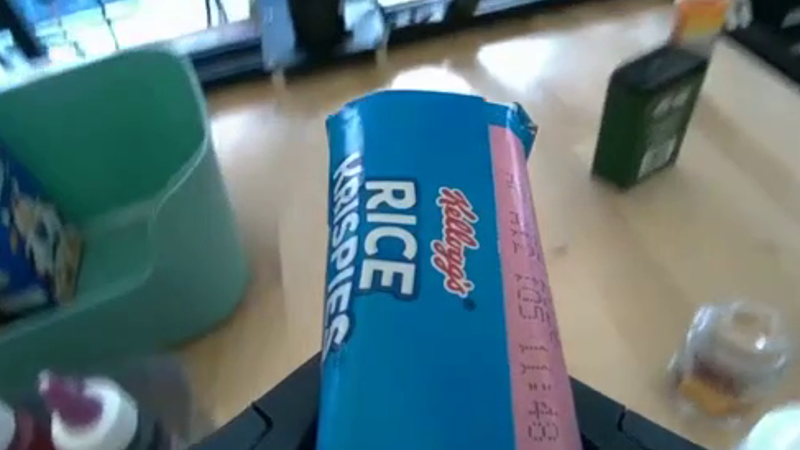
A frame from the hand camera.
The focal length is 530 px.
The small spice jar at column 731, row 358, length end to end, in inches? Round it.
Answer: around 2 inches
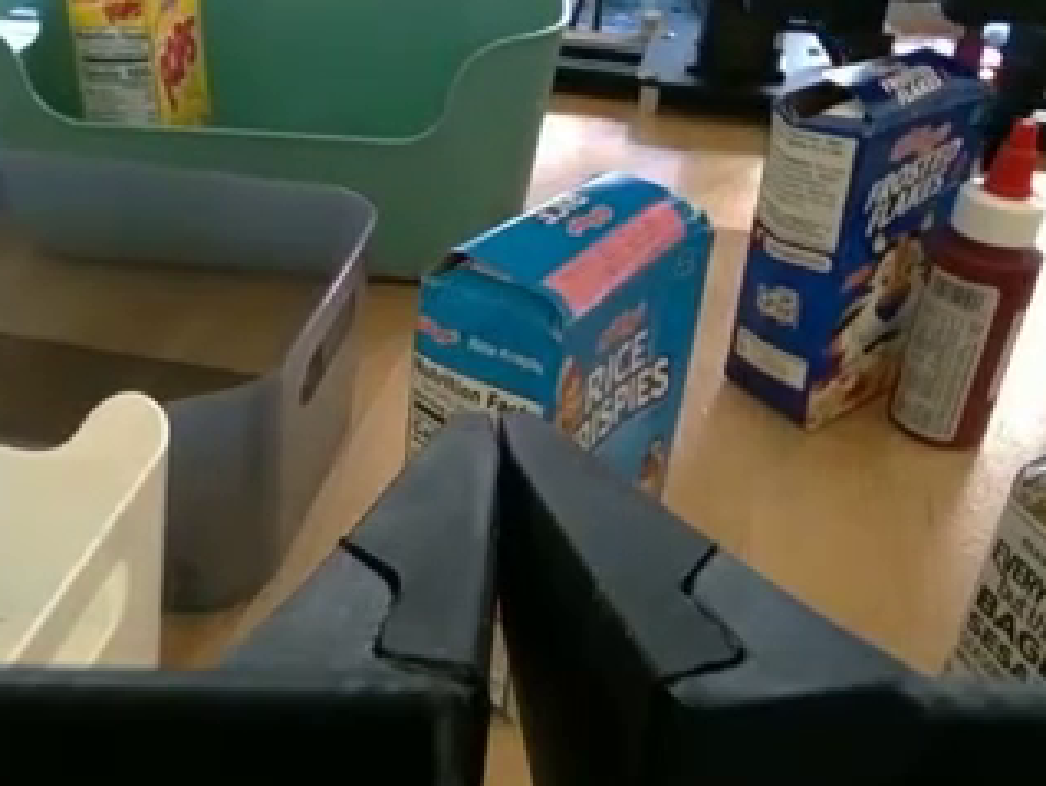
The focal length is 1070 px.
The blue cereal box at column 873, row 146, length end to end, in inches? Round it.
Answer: around 5 inches
